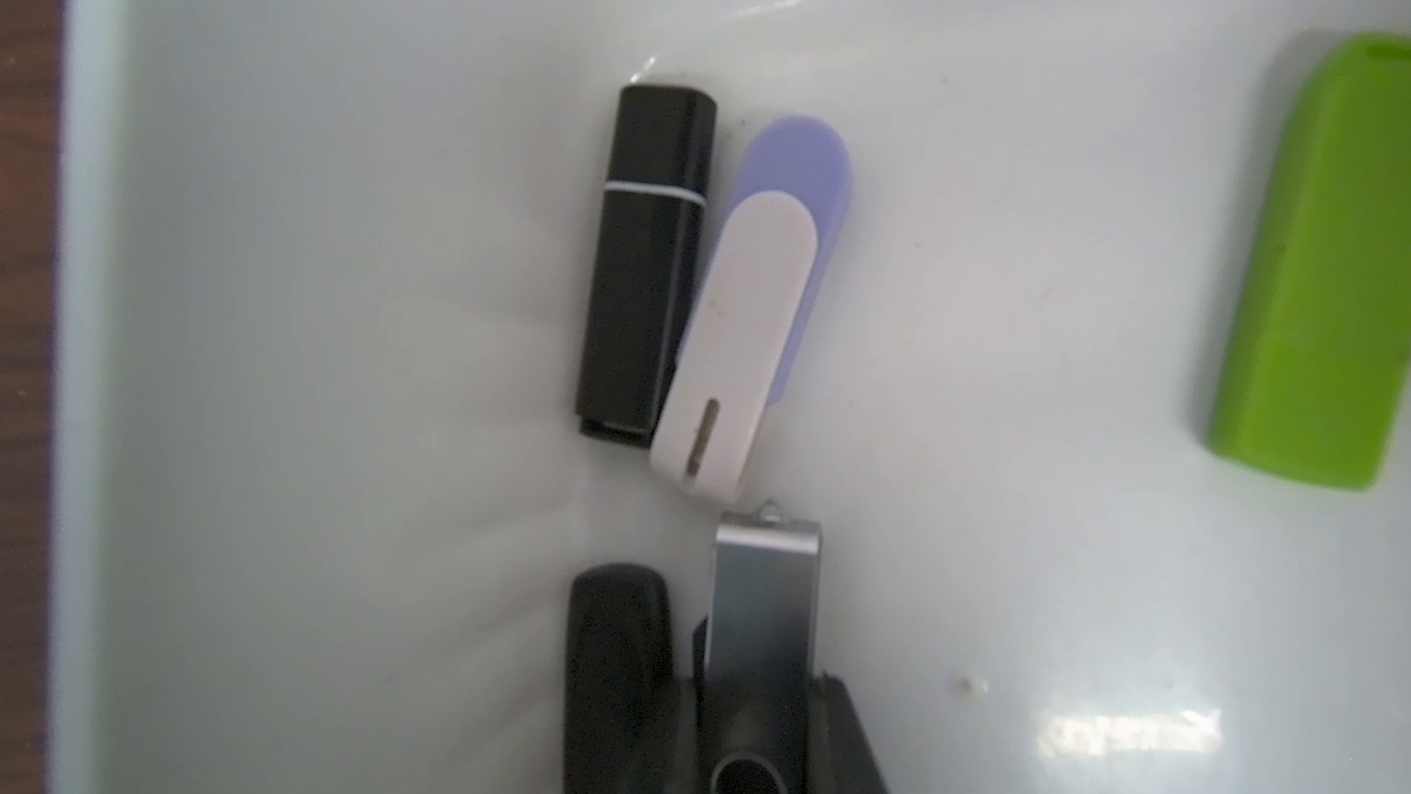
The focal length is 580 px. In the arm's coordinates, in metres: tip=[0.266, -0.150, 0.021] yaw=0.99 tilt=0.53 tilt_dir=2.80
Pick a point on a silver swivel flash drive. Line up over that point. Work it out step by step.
Silver swivel flash drive: pixel (765, 590)
Where the gripper would land: (760, 678)
Error right in the picture ≈ 0.002 m
Error up in the picture ≈ 0.016 m
Picture right, in the arm's axes = (cos(yaw), sin(yaw)) = (cos(0.99), sin(0.99)) = (0.549, 0.836)
Picture up, in the arm's axes = (-sin(yaw), cos(yaw)) = (-0.836, 0.549)
Move = error right × picture right + error up × picture up = 0.002 × (0.549, 0.836) + 0.016 × (-0.836, 0.549) = (-0.012, 0.010) m
New position = tip + move = (0.266, -0.150) + (-0.012, 0.010) = (0.254, -0.140) m
Distance to move = √((-0.012)² + 0.010²) = 0.016 m
Already lined up (within 0.02 m)? 0.016 < 0.02, so yes
